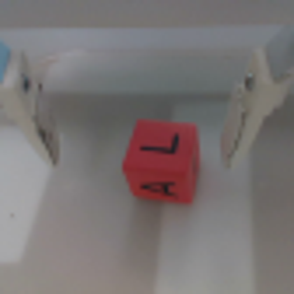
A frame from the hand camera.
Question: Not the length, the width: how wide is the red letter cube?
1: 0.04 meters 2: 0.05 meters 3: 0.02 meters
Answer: 1

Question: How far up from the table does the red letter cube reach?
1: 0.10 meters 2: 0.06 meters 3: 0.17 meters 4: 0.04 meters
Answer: 4

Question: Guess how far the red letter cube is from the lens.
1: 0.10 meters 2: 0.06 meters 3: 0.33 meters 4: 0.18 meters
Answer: 4

